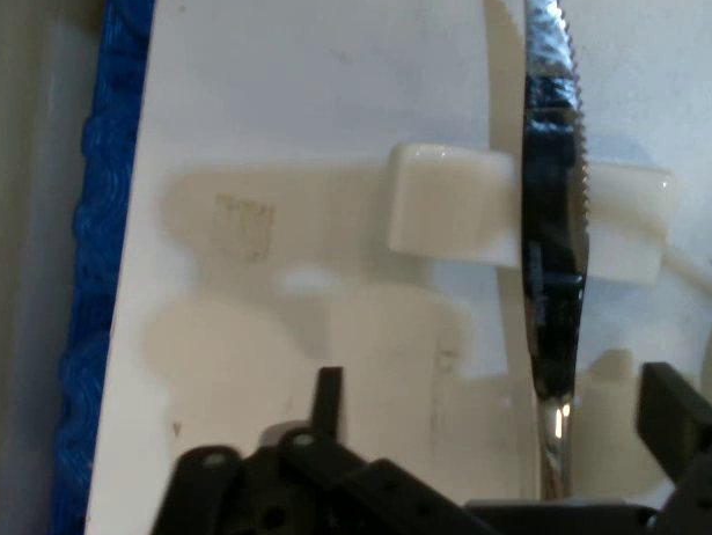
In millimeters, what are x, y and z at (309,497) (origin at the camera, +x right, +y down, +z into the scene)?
(-8, 39, 119)

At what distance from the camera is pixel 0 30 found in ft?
1.480

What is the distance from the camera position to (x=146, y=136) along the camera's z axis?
0.740 ft

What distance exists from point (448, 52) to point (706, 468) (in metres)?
0.137

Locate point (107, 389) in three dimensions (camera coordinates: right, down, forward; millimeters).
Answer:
(-84, 41, 239)

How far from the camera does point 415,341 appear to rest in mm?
220

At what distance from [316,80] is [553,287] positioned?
94 mm

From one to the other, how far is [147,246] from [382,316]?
3.16 inches

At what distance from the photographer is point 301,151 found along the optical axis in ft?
0.715

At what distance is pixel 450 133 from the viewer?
210mm

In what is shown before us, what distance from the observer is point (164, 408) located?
23.6 cm

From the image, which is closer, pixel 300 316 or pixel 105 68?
pixel 300 316

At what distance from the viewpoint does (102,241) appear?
420 millimetres

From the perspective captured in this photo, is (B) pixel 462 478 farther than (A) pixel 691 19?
Yes

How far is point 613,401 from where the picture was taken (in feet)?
0.701

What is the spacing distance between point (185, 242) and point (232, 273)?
0.060ft

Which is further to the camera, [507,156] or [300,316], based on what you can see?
[300,316]

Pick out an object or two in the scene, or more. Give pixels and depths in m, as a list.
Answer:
- knife [553,220]: 0.190 m
- white block [447,202]: 0.203 m
